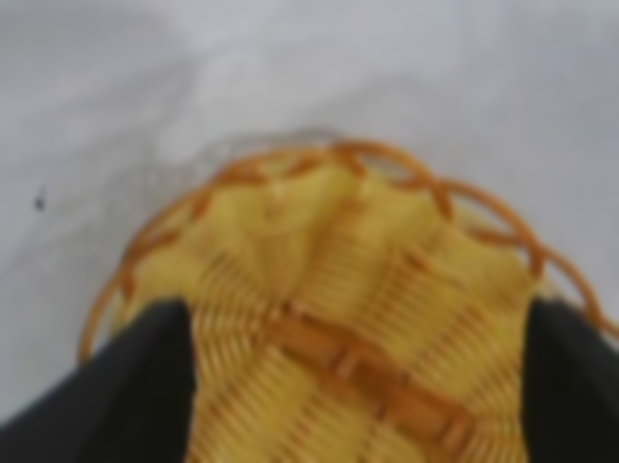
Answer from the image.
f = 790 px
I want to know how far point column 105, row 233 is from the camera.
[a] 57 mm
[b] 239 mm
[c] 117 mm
b
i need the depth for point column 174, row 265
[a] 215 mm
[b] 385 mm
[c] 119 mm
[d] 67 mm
a
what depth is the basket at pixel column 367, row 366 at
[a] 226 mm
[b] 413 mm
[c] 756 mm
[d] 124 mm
a
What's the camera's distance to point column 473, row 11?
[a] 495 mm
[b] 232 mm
b
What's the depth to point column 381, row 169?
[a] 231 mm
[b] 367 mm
a
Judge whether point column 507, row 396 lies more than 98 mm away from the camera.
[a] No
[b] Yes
b
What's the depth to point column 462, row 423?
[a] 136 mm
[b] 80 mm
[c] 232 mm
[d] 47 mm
c
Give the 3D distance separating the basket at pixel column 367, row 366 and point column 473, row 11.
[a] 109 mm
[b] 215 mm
a
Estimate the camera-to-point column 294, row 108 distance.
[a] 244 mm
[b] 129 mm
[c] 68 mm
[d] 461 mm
a
